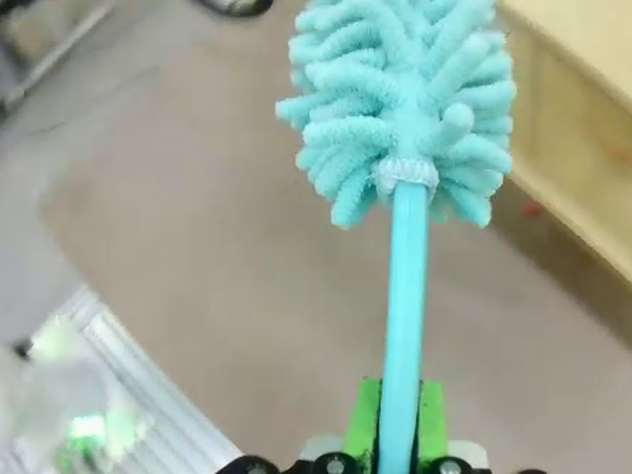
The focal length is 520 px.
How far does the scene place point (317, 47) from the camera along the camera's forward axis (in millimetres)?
147

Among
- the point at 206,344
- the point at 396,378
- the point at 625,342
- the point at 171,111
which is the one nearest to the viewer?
the point at 396,378

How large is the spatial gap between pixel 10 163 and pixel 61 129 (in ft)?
0.825

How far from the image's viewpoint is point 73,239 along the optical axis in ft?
2.391

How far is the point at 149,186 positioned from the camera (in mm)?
725

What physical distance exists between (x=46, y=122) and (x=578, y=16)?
72.68 inches

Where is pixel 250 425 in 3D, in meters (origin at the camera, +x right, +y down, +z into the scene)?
(-0.081, 0.223, 0.589)

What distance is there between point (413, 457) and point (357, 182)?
0.076 meters

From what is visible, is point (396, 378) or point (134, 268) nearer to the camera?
point (396, 378)

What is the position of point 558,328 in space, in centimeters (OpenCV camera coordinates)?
(28.0, 10.4, 54.7)

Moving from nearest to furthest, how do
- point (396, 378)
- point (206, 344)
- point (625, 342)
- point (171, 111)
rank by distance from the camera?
point (396, 378), point (625, 342), point (206, 344), point (171, 111)

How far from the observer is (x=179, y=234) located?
0.690 metres

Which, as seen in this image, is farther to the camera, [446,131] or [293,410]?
[293,410]

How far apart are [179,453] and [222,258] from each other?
297mm

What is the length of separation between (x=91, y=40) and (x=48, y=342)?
1.433 m

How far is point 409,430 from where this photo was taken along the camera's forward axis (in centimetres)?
11.8

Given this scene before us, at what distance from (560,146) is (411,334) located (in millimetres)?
430

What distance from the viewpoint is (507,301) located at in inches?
22.46

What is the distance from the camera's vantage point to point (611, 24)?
0.307 metres

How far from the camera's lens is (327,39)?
145 mm

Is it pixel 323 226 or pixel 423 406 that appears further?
pixel 323 226

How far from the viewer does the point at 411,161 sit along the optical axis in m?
0.134

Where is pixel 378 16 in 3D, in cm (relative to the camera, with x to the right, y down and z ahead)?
(1.7, -6.2, 13.6)
